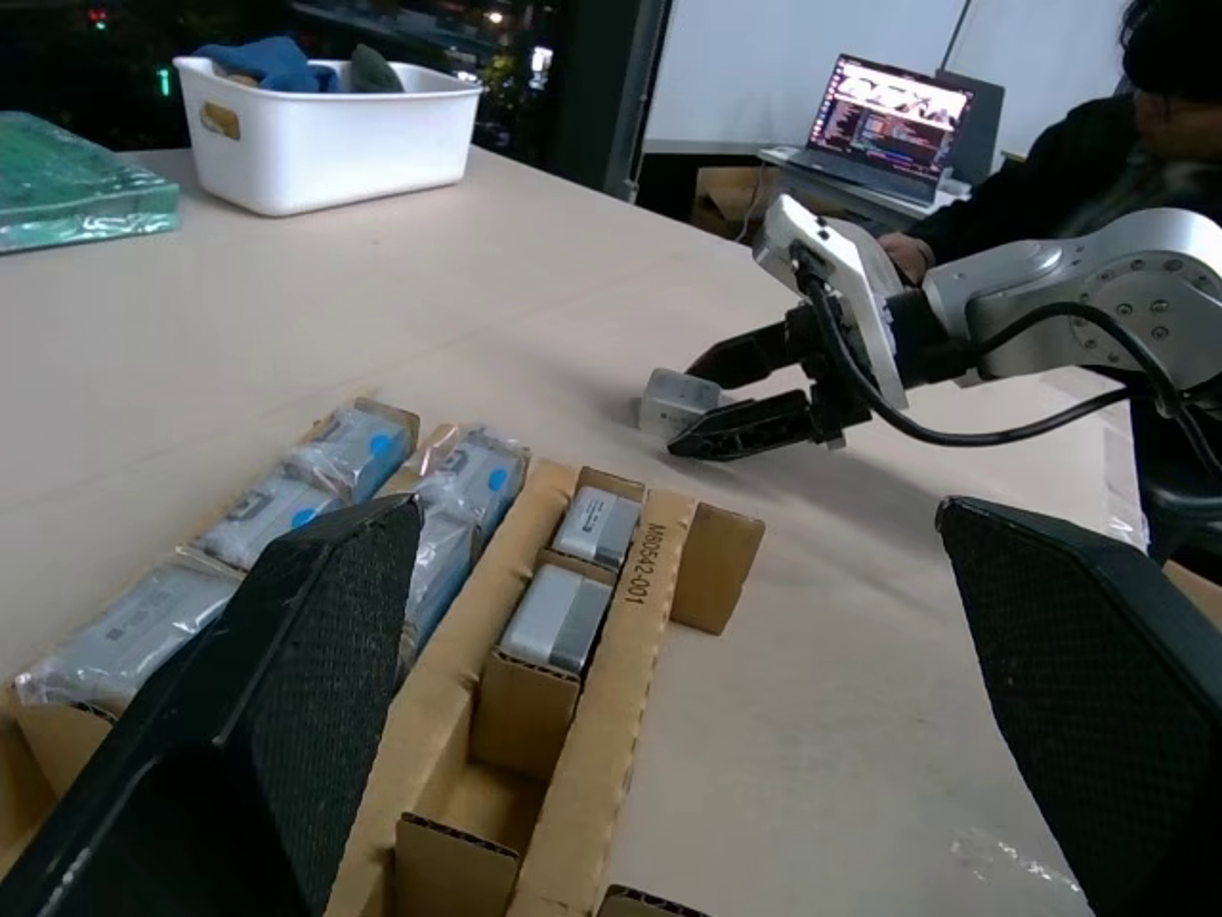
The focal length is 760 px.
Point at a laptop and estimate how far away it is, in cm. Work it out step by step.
Location: (888, 125)
Opposite edges: (821, 108), (954, 149)
Size in pixels = sqrt((954 - 821)**2 + (149 - 108)**2) = 139 px
True size ~ 27.0 cm
Distance = focal length * true size / size in pixels = 760 * 27.0 / 139 = 147.6 cm
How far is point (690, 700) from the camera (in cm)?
25.2
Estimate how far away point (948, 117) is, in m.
1.451
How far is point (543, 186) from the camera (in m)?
0.807
